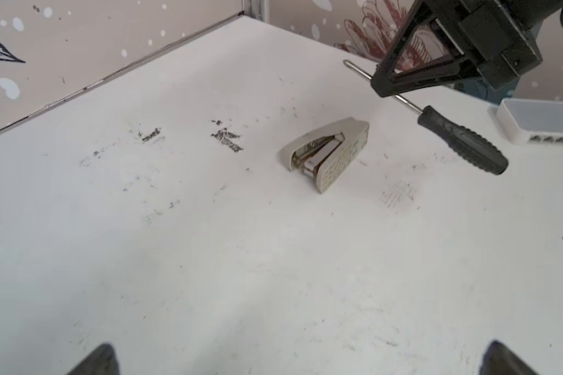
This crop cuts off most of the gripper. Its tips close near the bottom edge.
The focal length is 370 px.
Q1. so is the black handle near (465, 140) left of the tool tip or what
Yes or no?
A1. No.

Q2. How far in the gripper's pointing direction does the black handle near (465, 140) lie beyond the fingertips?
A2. 7.4 in ahead.

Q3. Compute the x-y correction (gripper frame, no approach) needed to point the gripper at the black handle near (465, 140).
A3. Move the gripper 5.1 in right and 1.3 in down.

